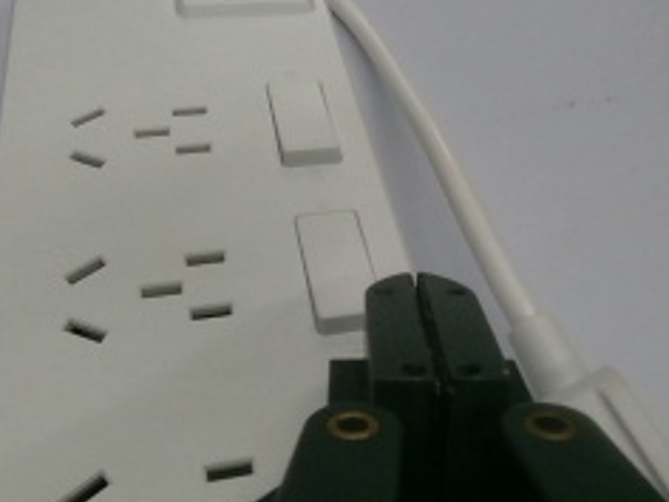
- Held up as a printed transparency and seen from its reverse side, which side of the rocker switch would the strip be on, right or left?
- right
- Viewed from the camera, which direction does the strip move if it trades places with the rocker switch: left or right?
- right
